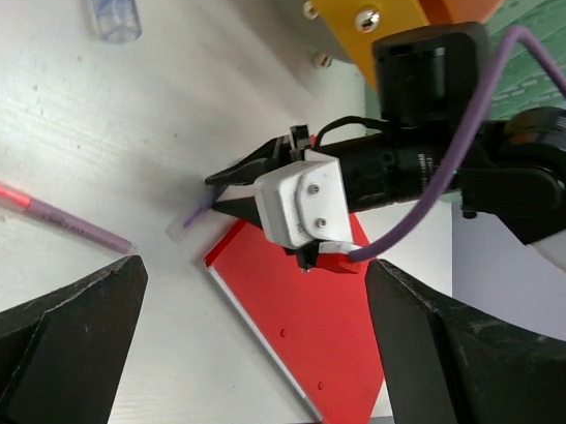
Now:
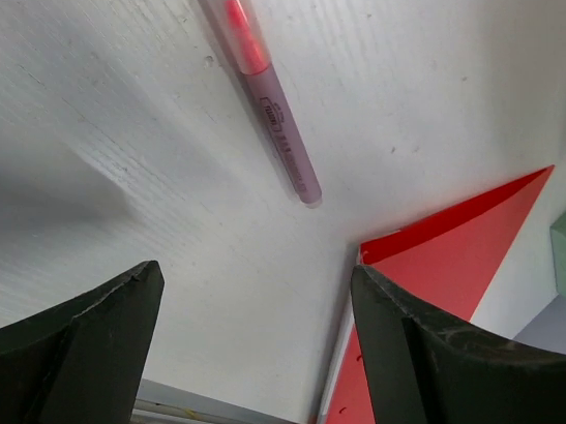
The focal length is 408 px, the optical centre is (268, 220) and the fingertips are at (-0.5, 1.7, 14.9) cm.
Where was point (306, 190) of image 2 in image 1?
[117, 245]
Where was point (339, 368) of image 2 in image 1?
[273, 350]
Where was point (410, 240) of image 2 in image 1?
[232, 234]
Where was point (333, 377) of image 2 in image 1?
[278, 361]
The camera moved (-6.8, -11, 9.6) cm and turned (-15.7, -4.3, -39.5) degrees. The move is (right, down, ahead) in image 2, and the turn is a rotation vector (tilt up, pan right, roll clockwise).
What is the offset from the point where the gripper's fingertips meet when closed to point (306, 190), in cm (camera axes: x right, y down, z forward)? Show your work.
Match in image 1: (117, 245)
Lens distortion: small
Corrected for the turn = (117, 245) rotated by (15.7, 4.3, 39.5) degrees = (199, 45)
Shift in y = 45 - 190 = -145 px
Pixels from centre = 45 - 220 = -175 px
Depth = (focal length × move down - pixels from centre × move ahead) / shift = (408 × (-11) - (-175) × 9.6) / (-145) = (-4488 - (-1680)) / (-145) = -2808 / (-145) = 19.4 cm
Right of the camera = (x - centre x) × depth / focal length = (306 - 268) × 19.4 / 408 = 1.8 cm
Down from the camera = (y - centre y) × depth / focal length = (190 - 220) × 19.4 / 408 = -1.4 cm
From the fingertips = (right, down, depth) - fingertips = (1.8, -1.4, 19.4) - (-0.5, 1.7, 14.9) = (2.3, -3.1, 4.5) cm
Is that point where the fingertips would close? no
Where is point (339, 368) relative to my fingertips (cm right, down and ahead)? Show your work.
Match in image 1: (273, 350)
Lens distortion: small
Corrected for the turn = (273, 350) rotated by (15.7, 4.3, 39.5) degrees = (257, 227)
Shift in y = 227 - 368 = -141 px
Pixels from centre = 227 - 220 = 7 px
Depth = (focal length × move down - pixels from centre × move ahead) / shift = (408 × (-11) - 7 × 9.6) / (-141) = (-4488 - 67.2) / (-141) = -4555.2 / (-141) = 32.3 cm
Right of the camera ≈ 5.7 cm
Down from the camera ≈ 11.9 cm
From the fingertips = (right, down, depth) - fingertips = (5.7, 11.9, 32.3) - (-0.5, 1.7, 14.9) = (6.2, 10.2, 17.4) cm
Is that point where the fingertips would close? no
